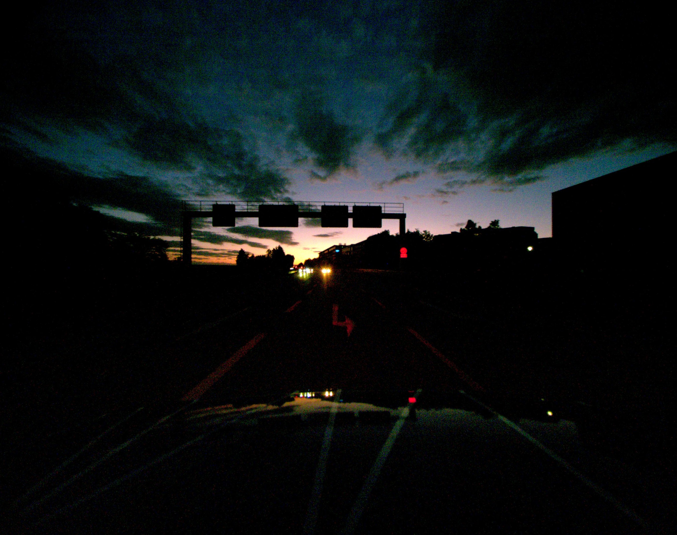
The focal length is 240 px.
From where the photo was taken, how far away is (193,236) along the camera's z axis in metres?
24.0

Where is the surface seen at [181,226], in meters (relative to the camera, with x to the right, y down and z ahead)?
(-15.31, -4.22, 23.04)

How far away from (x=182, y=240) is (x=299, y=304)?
59.2ft

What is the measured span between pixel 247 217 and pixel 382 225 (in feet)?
44.9

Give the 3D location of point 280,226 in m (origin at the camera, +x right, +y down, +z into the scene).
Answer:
(-6.05, -4.41, 24.24)

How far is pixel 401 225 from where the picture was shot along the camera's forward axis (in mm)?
23865

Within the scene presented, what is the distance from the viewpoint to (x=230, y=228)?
2390cm

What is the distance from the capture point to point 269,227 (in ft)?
79.2

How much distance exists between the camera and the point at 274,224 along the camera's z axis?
24207 mm

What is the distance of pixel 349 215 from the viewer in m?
23.9

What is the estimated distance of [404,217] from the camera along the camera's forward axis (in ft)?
78.1

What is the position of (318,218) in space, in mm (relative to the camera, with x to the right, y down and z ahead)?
(-2148, -5188, 23882)

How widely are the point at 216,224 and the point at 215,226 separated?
0.28m

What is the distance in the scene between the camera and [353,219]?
2443cm

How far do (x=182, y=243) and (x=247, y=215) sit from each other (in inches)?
265

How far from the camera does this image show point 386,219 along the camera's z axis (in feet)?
79.7
